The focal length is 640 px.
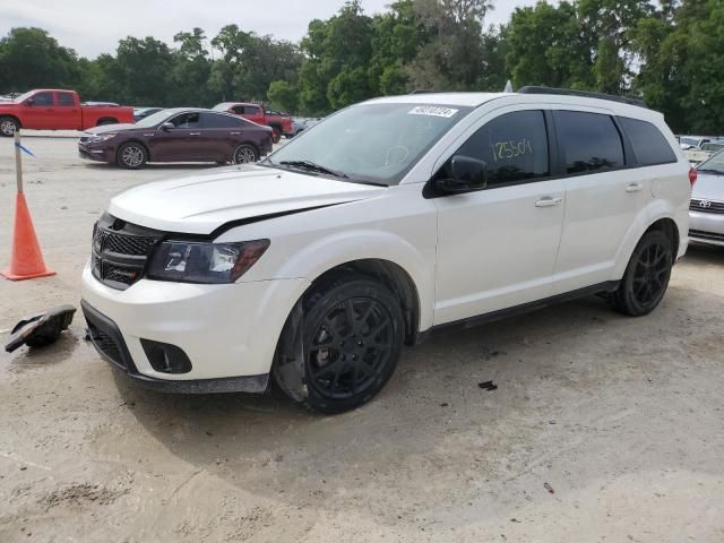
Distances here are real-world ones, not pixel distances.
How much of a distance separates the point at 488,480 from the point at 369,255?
1278 millimetres

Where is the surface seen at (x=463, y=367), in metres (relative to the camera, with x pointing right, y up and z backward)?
(0.69, -0.65, -4.31)

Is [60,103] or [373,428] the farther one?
[60,103]

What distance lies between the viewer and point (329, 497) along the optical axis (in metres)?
2.84

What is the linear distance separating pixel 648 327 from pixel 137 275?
159 inches

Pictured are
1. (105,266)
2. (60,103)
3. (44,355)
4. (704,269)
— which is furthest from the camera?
(60,103)

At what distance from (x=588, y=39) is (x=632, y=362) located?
62.8 metres

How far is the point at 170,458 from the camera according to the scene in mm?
3080

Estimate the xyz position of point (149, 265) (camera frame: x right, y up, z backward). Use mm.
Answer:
(-1038, 30, -3119)

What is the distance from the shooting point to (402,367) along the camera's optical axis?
4.27 meters

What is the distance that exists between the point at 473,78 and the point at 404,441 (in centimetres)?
6922

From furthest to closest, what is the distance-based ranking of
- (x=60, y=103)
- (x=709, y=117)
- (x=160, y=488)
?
1. (x=709, y=117)
2. (x=60, y=103)
3. (x=160, y=488)

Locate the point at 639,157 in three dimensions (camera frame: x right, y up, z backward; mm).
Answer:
(2229, 912, -5113)

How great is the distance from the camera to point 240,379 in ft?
10.3

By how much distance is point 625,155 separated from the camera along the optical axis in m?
4.99

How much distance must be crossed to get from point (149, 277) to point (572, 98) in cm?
332

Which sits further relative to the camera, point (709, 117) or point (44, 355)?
point (709, 117)

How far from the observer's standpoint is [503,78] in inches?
2628

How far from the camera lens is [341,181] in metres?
3.73

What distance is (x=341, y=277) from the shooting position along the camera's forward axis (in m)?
3.40

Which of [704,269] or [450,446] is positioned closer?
[450,446]

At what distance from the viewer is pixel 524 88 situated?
450 cm

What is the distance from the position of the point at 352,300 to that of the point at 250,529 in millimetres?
1284
